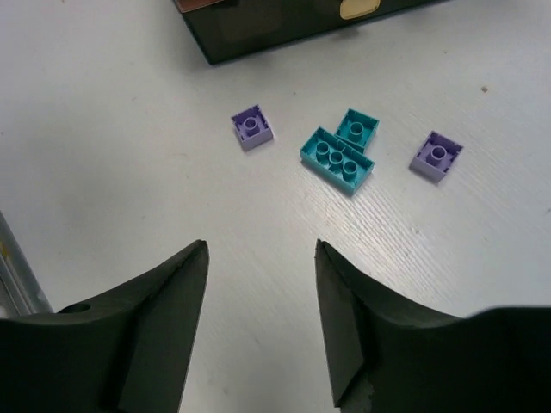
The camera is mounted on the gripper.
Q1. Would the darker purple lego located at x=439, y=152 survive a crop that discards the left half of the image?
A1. yes

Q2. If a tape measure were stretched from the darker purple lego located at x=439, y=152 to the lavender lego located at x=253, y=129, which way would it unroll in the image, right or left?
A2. left

